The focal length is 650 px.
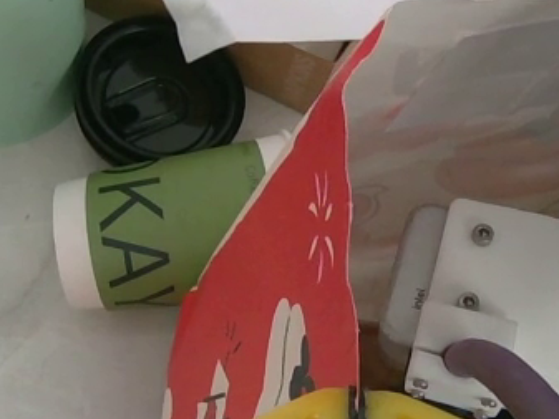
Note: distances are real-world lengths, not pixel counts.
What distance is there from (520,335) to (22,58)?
0.258 meters

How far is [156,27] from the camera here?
363 mm

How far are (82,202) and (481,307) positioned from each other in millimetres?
199

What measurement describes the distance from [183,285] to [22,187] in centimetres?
11.8

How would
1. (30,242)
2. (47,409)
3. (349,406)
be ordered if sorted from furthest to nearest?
(30,242)
(47,409)
(349,406)

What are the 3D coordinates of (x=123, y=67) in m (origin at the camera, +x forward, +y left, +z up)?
(0.367, 0.085, 0.079)

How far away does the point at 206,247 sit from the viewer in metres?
0.295

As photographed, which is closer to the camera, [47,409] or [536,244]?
[536,244]

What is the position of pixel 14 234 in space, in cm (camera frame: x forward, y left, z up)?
(35.1, 13.5, -1.2)

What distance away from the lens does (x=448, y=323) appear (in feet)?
0.493

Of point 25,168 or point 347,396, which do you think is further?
point 25,168

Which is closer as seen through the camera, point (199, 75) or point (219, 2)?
point (219, 2)

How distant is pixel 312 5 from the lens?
0.367m

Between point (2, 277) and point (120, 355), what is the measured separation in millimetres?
70

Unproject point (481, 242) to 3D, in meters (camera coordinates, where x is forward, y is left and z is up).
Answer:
(0.159, -0.051, -0.008)

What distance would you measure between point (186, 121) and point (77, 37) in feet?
0.234

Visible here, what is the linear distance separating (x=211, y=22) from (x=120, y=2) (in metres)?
0.076

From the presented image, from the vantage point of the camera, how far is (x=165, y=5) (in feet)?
1.130

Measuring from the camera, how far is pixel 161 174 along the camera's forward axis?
30.5 centimetres

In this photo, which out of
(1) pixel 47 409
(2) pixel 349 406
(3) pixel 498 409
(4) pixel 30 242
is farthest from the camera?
(4) pixel 30 242

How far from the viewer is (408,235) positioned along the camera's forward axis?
16.7 centimetres

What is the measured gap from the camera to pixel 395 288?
161mm

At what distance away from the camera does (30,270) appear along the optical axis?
1.135 ft
